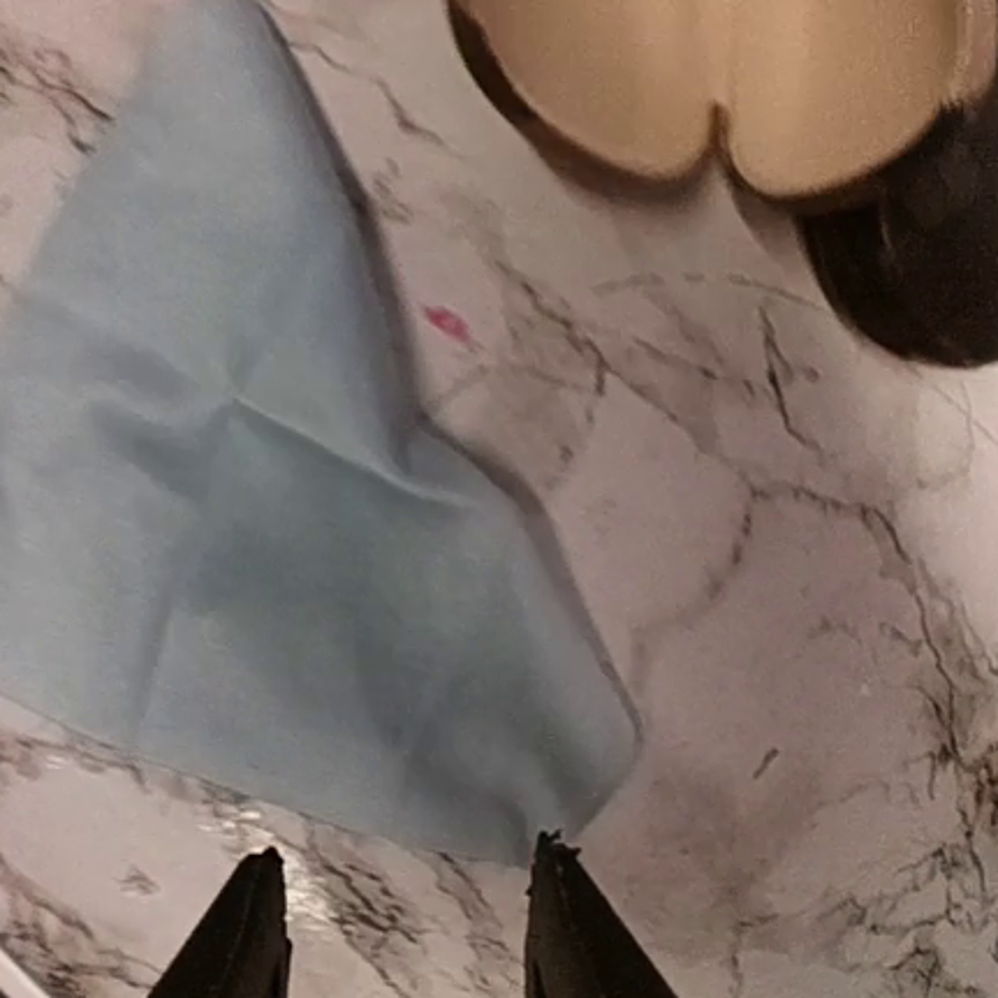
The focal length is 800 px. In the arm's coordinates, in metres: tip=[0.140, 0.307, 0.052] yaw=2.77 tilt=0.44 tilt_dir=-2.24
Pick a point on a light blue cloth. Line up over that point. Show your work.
Light blue cloth: at (202, 549)
Going straight down, the gripper lands at: (369, 760)
Offset right in the picture ≈ -0.028 m
Offset up in the picture ≈ 0.039 m
Picture right, in the arm's axes = (cos(yaw), sin(yaw)) = (cos(2.77), sin(2.77)) = (-0.932, 0.363)
Picture up, in the arm's axes = (-sin(yaw), cos(yaw)) = (-0.363, -0.932)
Move = offset right · picture right + offset up · picture up = -0.028 · (-0.932, 0.363) + 0.039 · (-0.363, -0.932) = (0.012, -0.047) m
Goal = tip + move = (0.140, 0.307) + (0.012, -0.047) = (0.152, 0.260) m
Length of the move = √(0.012² + (-0.047)²) = 0.049 m
Lined up before moving (within 0.02 m)? 0.049 ≥ 0.02, so no
